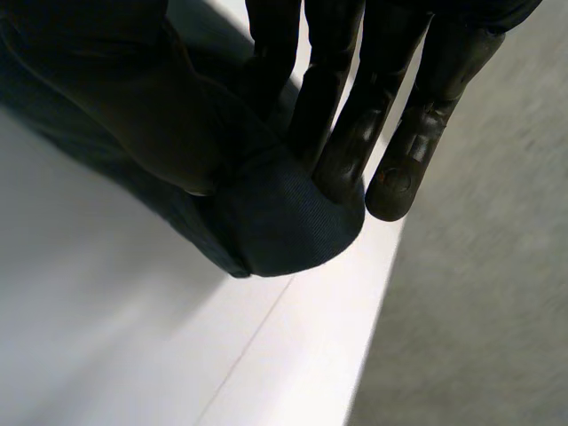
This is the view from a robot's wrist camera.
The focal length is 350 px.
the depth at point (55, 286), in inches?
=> 6.8in
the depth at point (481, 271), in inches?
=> 27.8in
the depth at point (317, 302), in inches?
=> 12.8in
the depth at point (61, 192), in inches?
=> 7.2in
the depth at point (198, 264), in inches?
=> 9.3in
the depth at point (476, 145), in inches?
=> 24.1in
